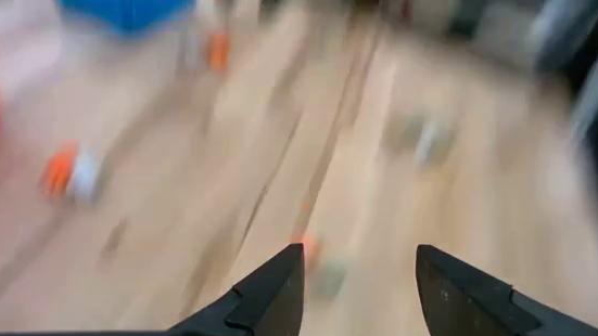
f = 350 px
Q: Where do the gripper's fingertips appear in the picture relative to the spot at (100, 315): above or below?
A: above
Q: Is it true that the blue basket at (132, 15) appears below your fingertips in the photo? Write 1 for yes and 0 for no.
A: 0
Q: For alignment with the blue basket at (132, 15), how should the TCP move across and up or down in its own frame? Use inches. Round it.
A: left: 8 in, then up: 4 in
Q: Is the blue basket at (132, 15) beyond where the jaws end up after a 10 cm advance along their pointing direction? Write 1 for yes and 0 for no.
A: 1
